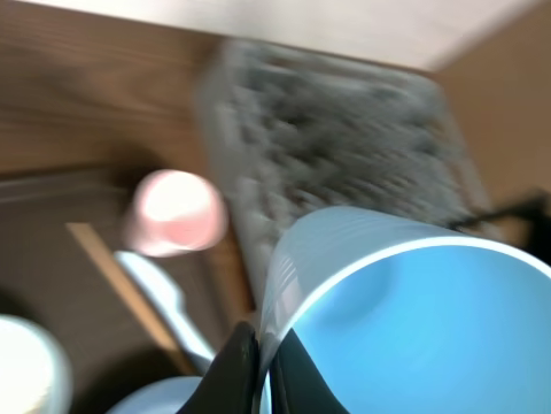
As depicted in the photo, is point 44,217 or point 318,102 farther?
point 318,102

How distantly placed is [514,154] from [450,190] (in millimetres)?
247

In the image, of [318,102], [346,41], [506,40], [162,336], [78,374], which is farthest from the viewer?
[506,40]

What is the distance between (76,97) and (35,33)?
0.272 ft

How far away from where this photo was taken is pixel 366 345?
144mm

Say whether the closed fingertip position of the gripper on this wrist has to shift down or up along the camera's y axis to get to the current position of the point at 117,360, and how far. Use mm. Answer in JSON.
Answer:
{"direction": "down", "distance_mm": 112}

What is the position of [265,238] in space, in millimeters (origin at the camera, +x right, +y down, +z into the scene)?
(-11, 36, 426)

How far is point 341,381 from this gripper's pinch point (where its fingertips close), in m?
0.05

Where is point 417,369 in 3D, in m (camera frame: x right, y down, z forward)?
(0.050, 0.057, 0.133)

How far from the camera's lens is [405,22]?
732 mm

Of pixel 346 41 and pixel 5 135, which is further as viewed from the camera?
pixel 346 41

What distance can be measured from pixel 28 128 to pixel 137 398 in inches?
11.15

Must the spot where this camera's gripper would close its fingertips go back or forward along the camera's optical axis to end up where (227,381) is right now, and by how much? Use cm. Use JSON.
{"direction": "back", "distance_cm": 3.2}

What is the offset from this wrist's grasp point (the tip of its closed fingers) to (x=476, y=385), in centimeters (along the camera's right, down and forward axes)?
(6.8, 2.3, 2.5)

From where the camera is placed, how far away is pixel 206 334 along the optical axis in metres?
0.41

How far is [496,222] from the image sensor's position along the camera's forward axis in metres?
0.30

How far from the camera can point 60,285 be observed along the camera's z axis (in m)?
0.34

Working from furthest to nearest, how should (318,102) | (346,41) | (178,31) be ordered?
(346,41), (318,102), (178,31)

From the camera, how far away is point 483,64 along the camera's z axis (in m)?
0.88

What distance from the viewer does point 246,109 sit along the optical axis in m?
0.43

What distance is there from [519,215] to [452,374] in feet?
0.68

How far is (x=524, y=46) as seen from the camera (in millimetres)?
814

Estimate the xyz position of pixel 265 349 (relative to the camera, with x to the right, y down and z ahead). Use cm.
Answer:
(-0.2, 3.0, 7.9)

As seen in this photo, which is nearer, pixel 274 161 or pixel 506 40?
pixel 274 161

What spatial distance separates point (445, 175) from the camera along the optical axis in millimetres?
739

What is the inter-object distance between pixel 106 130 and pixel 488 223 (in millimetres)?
391

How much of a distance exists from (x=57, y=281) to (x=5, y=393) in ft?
0.32
